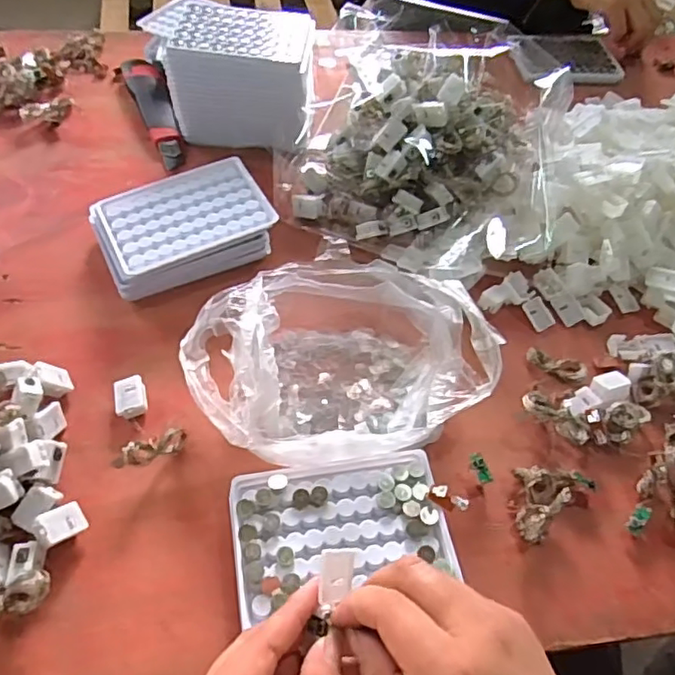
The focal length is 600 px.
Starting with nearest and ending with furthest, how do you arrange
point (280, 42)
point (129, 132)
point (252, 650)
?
point (252, 650) → point (280, 42) → point (129, 132)

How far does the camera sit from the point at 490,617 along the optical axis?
27.1cm

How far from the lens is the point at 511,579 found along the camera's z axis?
37.8 centimetres

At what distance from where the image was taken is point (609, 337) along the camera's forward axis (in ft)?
1.617

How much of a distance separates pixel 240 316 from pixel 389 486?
0.155 m

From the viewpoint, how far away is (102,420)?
0.434m

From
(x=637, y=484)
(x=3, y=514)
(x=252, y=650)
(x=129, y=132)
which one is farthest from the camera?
(x=129, y=132)

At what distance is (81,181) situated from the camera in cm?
57.6

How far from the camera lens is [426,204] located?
0.543 metres

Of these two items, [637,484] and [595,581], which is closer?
[595,581]

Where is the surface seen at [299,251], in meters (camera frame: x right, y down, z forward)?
(-0.034, -0.078, 0.538)

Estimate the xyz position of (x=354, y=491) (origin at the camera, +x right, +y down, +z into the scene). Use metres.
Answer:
(0.011, 0.100, 0.388)

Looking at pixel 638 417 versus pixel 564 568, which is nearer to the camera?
pixel 564 568

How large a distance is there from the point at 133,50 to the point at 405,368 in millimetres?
532

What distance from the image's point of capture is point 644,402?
1.506ft

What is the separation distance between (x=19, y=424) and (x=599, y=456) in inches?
15.70

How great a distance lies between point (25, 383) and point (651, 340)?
0.479 metres

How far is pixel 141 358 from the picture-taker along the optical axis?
0.466 metres

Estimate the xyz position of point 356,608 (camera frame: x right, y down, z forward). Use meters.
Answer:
(0.009, 0.129, 0.286)

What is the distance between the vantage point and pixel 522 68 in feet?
2.335

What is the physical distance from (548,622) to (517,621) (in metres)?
0.105

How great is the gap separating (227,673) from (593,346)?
373 millimetres

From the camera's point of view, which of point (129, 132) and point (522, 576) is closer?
point (522, 576)
